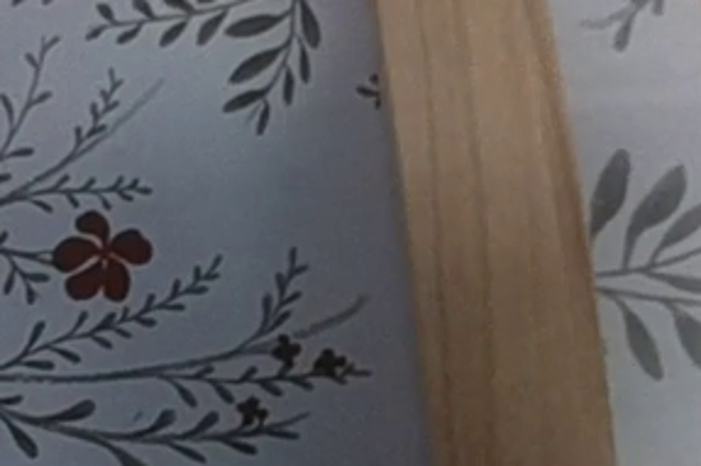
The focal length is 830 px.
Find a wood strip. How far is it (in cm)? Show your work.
Location: (475, 93)
Edge pixels: (424, 370), (599, 347)
Size in the image = sqrt((599 - 424)^2 + (370 - 347)^2) = 177 px
Real size ≈ 2.1 cm
Depth = focal length * real size / size in the image = 830 * 2.1 / 177 = 9.8 cm
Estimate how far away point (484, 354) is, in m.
0.096
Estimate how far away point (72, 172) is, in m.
0.120
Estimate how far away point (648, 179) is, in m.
0.122
